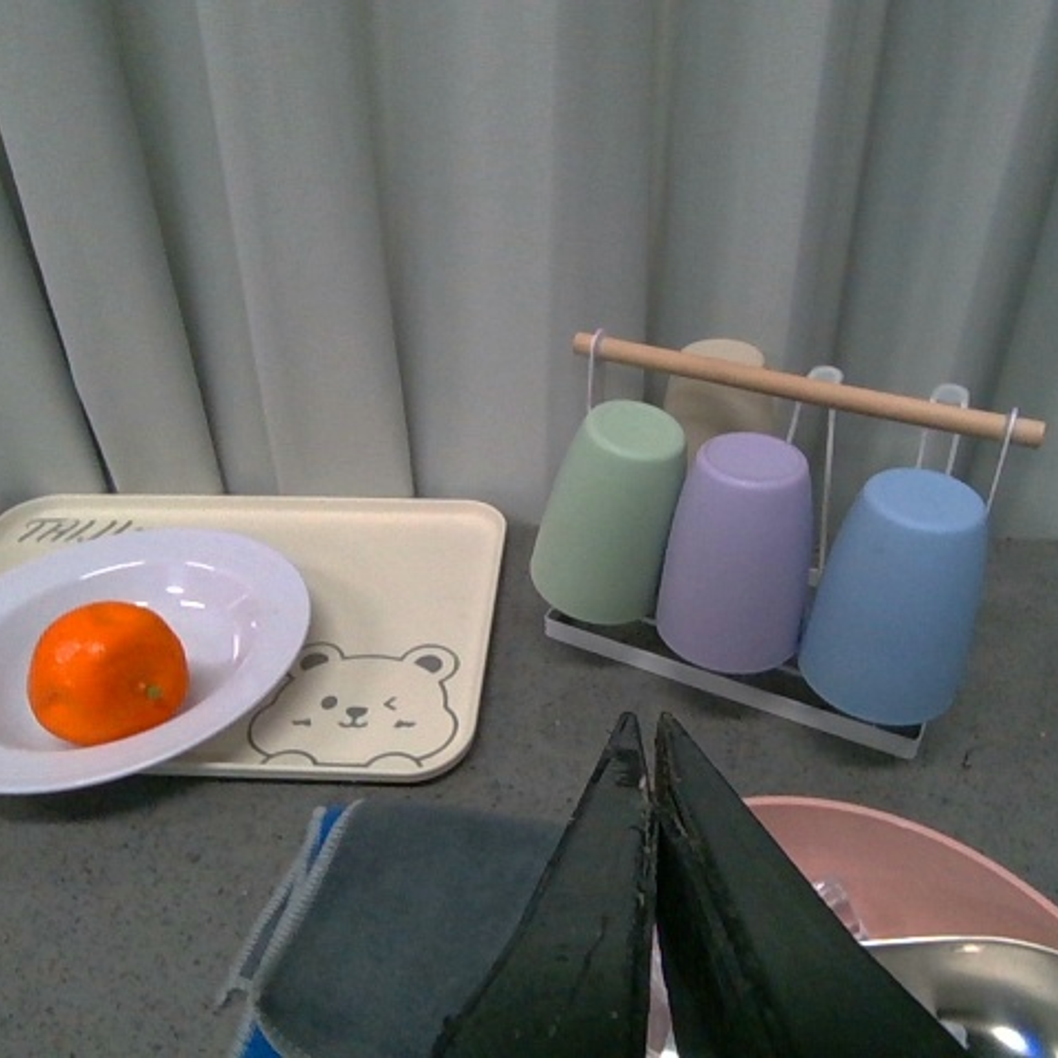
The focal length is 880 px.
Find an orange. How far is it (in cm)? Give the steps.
Pixel: (106, 677)
Opposite edges: (83, 606), (126, 735)
Span in pixels = sqrt((126 - 83)**2 + (735 - 606)**2) = 136 px
Real span ~ 7.3 cm
Depth = focal length * real span / span in pixels = 880 * 7.3 / 136 = 47.2 cm
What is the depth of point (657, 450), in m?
0.44
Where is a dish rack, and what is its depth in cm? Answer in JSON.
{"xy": [779, 693], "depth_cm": 49.4}
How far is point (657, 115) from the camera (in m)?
0.54
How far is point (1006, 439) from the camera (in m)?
0.41
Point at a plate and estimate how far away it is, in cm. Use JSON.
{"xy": [234, 600], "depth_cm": 57.1}
